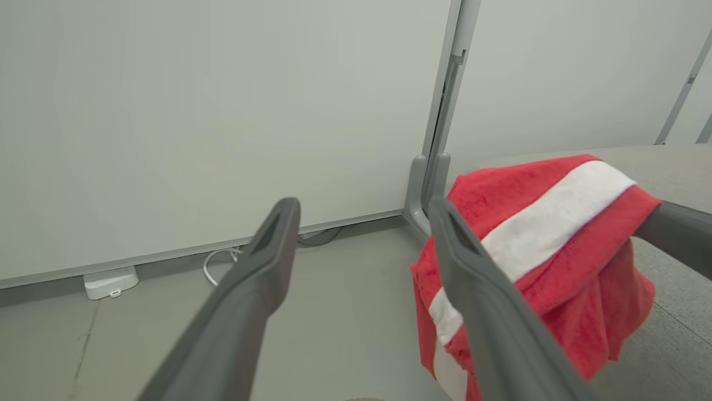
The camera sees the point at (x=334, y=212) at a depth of eighty-five centimetres.
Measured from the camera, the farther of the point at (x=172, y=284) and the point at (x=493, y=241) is the point at (x=172, y=284).
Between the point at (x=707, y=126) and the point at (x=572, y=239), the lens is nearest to the point at (x=572, y=239).
